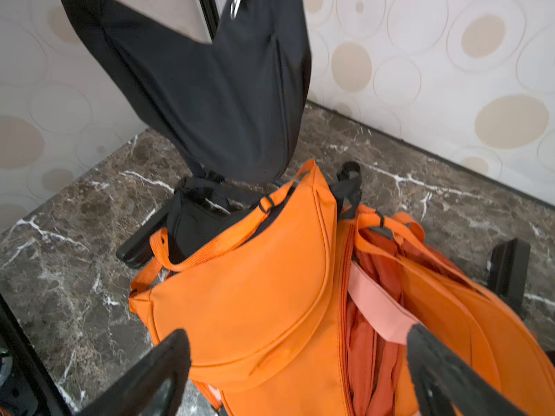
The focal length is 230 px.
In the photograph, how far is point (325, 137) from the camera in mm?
561

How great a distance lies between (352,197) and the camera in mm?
336

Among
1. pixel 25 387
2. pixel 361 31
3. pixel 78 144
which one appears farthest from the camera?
pixel 78 144

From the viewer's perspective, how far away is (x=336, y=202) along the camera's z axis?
1.111 feet

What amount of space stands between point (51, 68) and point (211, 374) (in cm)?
63.0

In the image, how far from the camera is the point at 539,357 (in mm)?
206

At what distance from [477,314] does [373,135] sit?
0.411 meters

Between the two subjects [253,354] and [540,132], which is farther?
[540,132]

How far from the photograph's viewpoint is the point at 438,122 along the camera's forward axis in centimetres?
48.1

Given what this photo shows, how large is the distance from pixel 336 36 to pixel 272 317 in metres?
0.551

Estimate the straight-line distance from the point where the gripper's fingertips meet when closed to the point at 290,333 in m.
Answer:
0.150

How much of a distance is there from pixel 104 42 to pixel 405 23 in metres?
0.468

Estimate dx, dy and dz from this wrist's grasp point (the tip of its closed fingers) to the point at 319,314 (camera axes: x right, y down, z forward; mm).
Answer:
(39, 63, 165)

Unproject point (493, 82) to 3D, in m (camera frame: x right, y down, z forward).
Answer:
(0.383, -0.208, 0.376)

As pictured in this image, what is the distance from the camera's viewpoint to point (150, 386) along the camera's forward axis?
75 millimetres

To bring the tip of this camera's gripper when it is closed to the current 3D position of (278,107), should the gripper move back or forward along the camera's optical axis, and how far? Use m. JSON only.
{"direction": "forward", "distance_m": 0.117}

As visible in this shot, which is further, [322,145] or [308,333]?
[322,145]

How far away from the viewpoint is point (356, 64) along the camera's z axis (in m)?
0.519

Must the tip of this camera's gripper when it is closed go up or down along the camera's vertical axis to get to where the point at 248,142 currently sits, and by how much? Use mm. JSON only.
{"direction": "up", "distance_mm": 115}

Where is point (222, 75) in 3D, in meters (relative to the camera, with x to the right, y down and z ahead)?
(-0.052, -0.120, 0.230)

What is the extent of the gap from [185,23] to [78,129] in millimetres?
373

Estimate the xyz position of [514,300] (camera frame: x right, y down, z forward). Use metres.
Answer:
(0.344, 0.125, 0.307)

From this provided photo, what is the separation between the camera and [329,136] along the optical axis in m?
0.564

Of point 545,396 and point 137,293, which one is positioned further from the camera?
point 137,293

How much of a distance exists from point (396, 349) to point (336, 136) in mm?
437

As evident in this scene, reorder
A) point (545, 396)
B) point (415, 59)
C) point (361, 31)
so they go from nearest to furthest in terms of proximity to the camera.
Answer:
point (545, 396) < point (415, 59) < point (361, 31)

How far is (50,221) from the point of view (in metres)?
0.526
